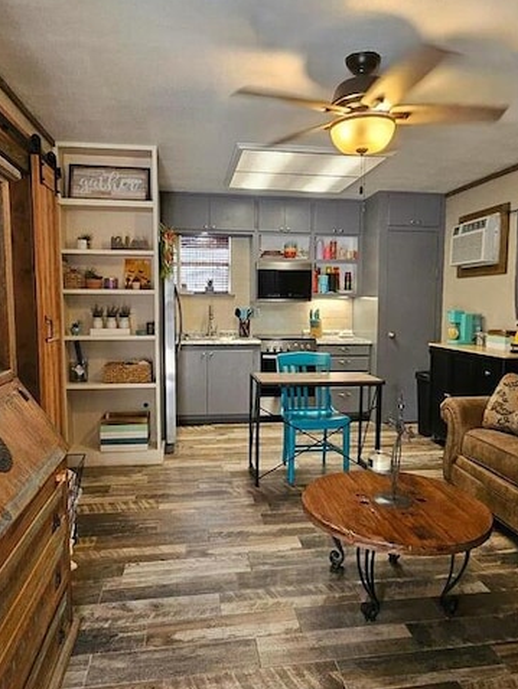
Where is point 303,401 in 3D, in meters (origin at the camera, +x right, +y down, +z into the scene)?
(0.34, 0.44, 3.65)

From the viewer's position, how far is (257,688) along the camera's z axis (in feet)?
5.49

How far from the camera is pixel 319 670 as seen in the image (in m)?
1.76

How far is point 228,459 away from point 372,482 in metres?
2.00

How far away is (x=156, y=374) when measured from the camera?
400 cm

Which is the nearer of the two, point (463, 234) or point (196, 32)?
point (196, 32)

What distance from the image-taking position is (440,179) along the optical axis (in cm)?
458

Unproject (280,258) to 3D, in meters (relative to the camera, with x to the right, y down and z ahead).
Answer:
(0.25, -1.01, 5.50)

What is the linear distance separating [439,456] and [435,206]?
2694 mm

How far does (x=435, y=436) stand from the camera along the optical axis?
471cm

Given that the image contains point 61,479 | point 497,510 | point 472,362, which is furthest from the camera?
point 472,362

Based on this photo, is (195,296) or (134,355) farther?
(195,296)

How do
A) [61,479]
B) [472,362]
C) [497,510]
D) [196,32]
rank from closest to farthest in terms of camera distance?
[61,479]
[196,32]
[497,510]
[472,362]

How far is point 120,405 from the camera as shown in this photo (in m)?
4.12

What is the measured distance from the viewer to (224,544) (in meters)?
2.65

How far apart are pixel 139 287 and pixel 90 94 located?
5.10ft

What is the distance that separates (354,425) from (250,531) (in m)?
2.76

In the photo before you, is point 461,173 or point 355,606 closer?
point 355,606

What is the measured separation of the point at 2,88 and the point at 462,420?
3.53m

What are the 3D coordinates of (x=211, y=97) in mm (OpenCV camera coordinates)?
(-280, -1443, 2728)

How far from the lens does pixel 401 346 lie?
5.21 metres

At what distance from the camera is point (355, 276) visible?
5703 mm

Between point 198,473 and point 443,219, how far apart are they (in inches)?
148
